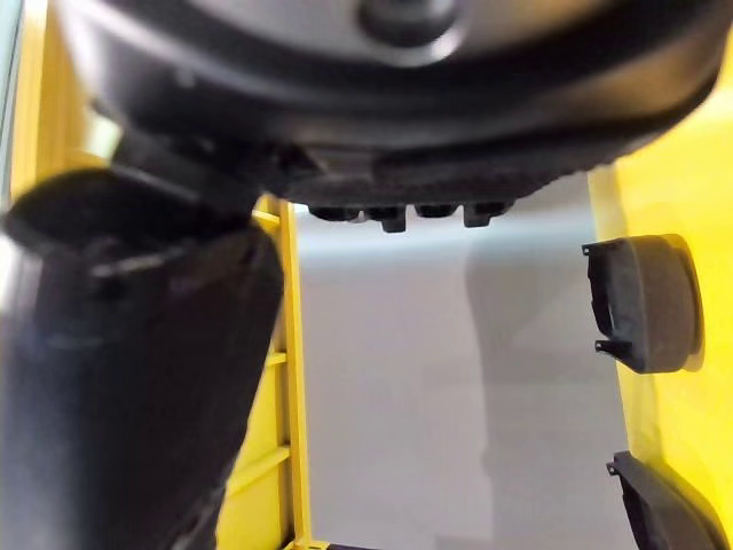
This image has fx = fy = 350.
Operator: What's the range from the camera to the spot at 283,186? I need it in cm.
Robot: 6.1
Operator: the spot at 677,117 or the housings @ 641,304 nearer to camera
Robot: spot at 677,117
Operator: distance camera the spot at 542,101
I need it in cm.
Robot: 4.9
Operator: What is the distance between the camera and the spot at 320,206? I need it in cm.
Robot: 7.7
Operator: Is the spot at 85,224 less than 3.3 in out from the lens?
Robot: Yes.
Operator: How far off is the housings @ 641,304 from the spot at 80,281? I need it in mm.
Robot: 341
